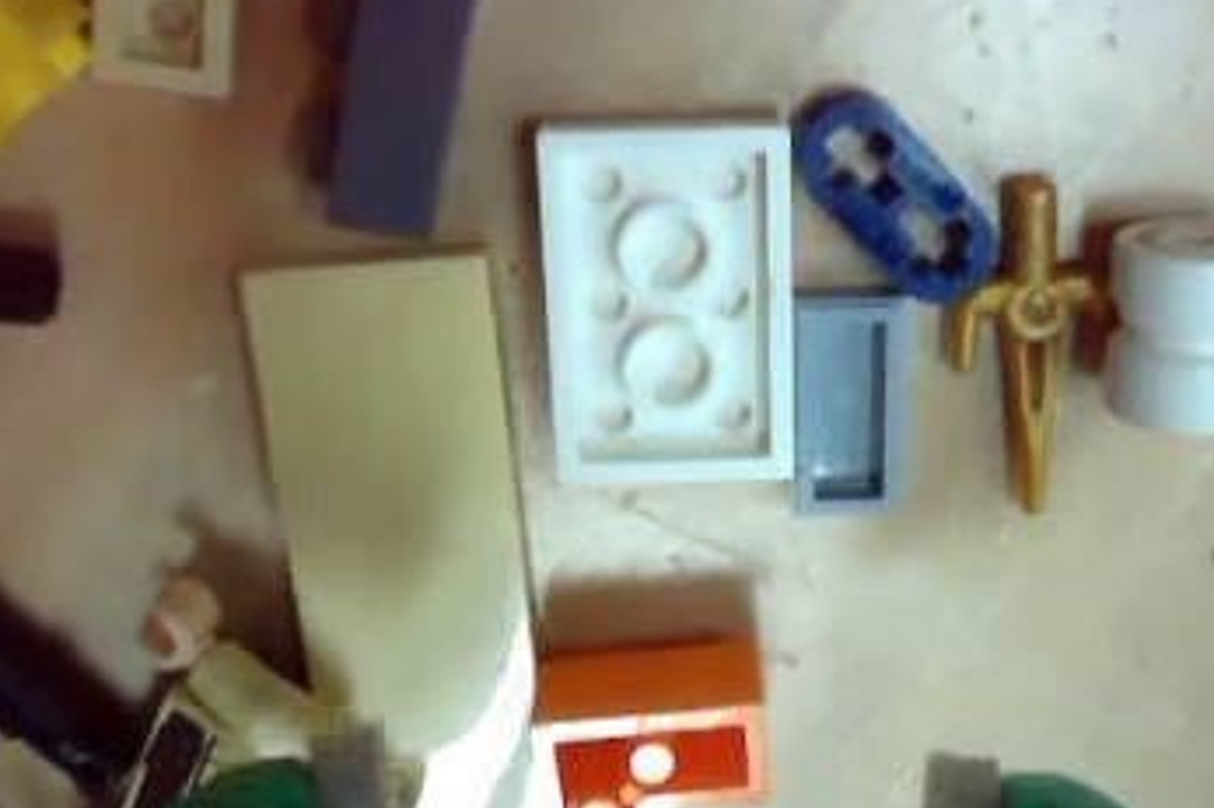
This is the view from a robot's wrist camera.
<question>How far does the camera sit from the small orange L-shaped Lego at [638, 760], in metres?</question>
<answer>It's roughly 0.165 metres from the lens.</answer>
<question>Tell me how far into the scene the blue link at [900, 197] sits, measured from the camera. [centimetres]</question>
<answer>Its depth is about 15.2 centimetres.</answer>
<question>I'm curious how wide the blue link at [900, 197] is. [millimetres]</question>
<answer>14 millimetres, roughly.</answer>
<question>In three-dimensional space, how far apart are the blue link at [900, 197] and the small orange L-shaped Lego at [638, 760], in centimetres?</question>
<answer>Roughly 8.2 centimetres in a straight line.</answer>
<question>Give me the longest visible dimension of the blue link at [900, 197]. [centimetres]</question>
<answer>About 3.1 centimetres, I think.</answer>
